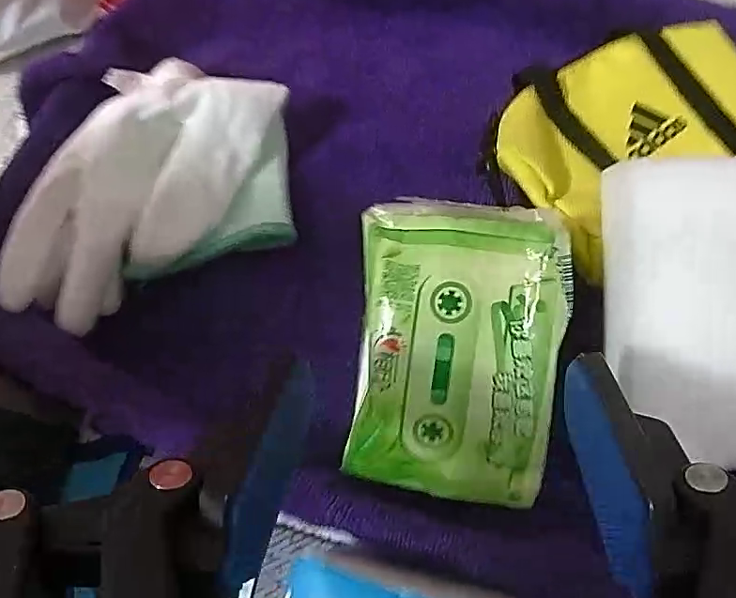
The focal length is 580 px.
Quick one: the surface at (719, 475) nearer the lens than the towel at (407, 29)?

Yes

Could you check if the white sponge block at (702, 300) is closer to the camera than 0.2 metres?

Yes

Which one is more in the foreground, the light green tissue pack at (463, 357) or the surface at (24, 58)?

The light green tissue pack at (463, 357)

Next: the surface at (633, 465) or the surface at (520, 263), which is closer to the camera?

The surface at (633, 465)

